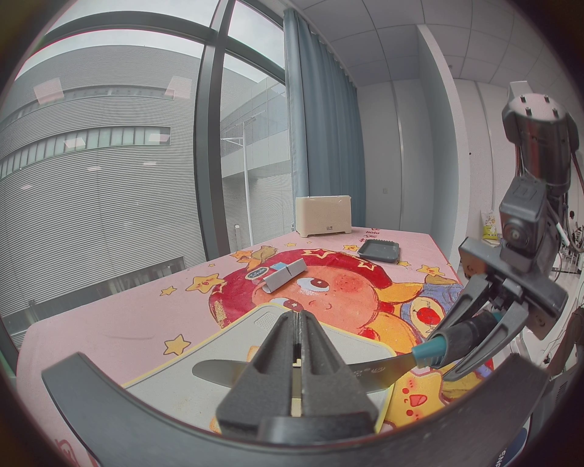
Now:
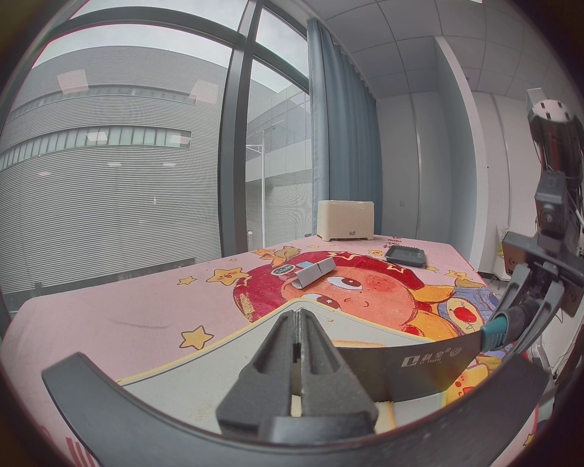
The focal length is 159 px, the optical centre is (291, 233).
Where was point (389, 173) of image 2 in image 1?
[372, 161]
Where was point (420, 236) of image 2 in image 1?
[403, 223]
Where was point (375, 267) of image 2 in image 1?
[346, 265]
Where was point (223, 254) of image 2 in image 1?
[206, 254]
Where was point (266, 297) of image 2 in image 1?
[238, 303]
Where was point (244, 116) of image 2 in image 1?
[217, 111]
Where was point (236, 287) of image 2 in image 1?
[212, 295]
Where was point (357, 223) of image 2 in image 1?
[334, 218]
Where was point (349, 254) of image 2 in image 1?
[323, 252]
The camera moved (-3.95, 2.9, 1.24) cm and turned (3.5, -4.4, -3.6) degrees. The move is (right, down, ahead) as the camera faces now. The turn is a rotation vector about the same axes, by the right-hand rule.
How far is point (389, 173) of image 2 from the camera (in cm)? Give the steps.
In image 1: (372, 161)
Lens distortion: too large to triangulate
Depth: about 228.4 cm
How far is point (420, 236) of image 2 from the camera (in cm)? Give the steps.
In image 1: (403, 223)
Lens distortion: too large to triangulate
Depth: about 208.8 cm
